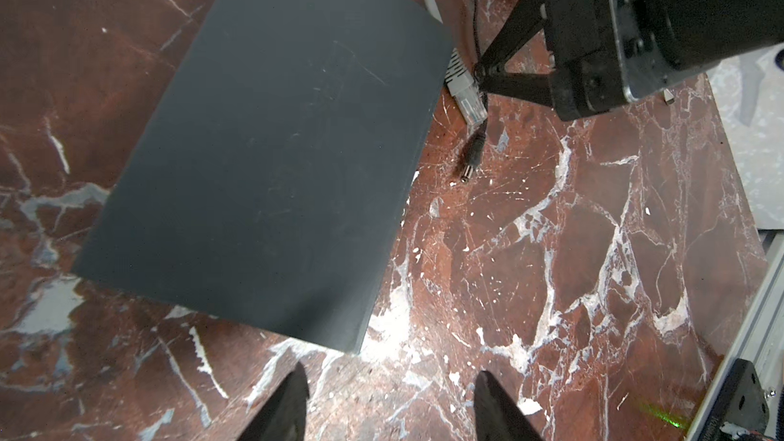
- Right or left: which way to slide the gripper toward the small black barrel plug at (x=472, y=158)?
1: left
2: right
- 2
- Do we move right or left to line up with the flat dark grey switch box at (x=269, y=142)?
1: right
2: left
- 2
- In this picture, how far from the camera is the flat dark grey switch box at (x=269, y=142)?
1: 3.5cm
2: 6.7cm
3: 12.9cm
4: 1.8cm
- 3
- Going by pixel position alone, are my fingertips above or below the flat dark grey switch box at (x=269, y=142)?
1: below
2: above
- 1
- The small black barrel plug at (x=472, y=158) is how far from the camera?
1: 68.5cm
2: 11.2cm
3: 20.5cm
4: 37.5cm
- 3
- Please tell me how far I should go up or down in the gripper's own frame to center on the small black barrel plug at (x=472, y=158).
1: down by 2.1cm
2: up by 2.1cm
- 2
